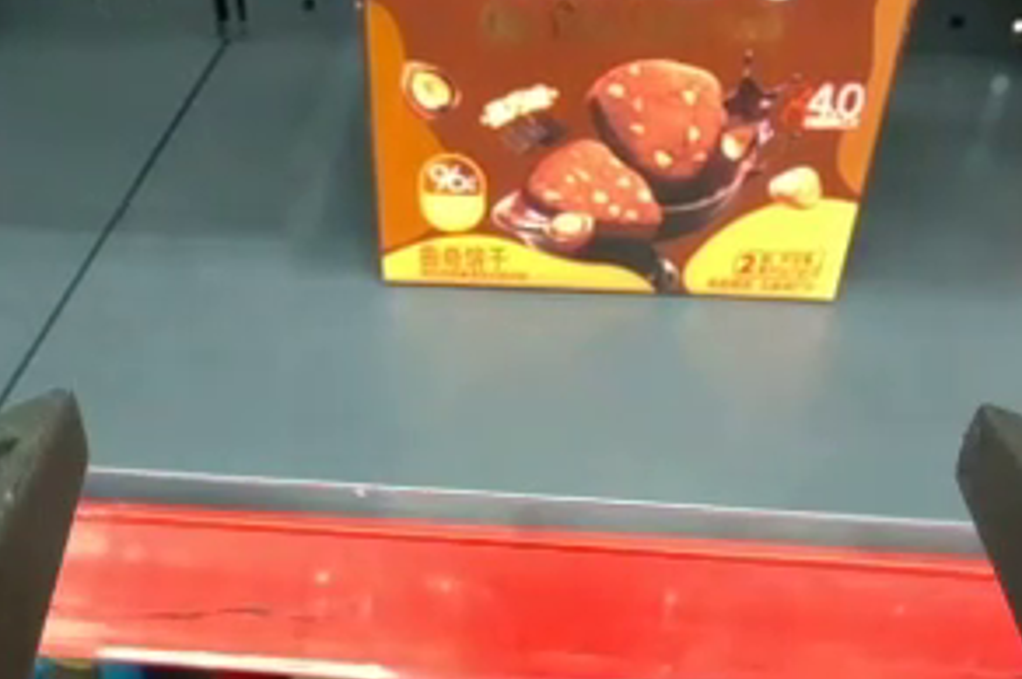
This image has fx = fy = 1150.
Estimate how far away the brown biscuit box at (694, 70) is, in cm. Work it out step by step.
Physical size ≈ 13.3 cm
Edge pixels: (369, 70), (894, 70)
Apparent size = 894 - 369 = 525 px
Distance = focal length × physical size / apparent size = 1150 × 13.3 / 525 = 29.1 cm
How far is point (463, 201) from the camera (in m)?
0.320
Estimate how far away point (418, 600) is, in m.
0.277
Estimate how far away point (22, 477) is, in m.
0.106
